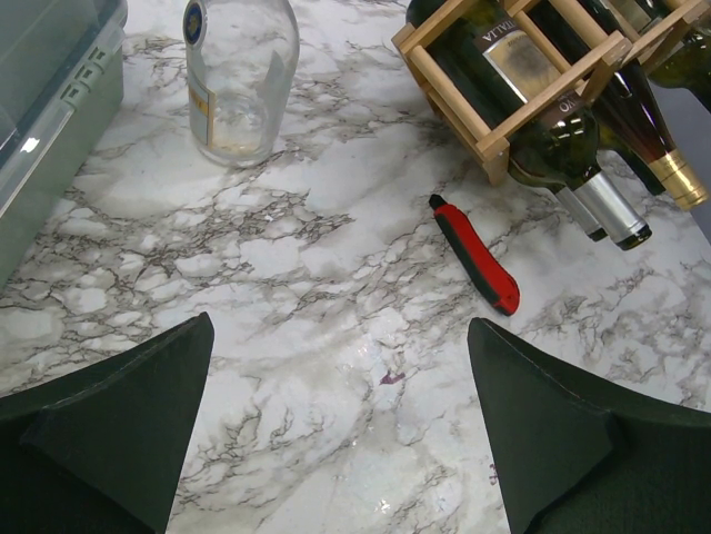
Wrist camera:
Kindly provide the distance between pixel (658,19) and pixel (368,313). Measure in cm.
40.4 centimetres
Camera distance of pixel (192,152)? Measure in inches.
17.2 inches
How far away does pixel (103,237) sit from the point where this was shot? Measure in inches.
15.0 inches
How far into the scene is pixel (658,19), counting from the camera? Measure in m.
0.421 metres
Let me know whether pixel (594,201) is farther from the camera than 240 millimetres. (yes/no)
yes
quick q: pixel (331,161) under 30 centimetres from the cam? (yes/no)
no
